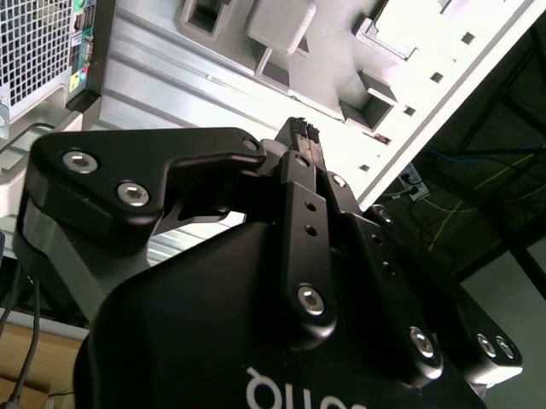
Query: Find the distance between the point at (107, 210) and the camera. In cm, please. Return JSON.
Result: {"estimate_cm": 7.0}
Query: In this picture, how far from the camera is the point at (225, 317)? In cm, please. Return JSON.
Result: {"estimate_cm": 6.7}
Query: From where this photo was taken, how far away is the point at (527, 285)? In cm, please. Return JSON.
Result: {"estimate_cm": 146.4}
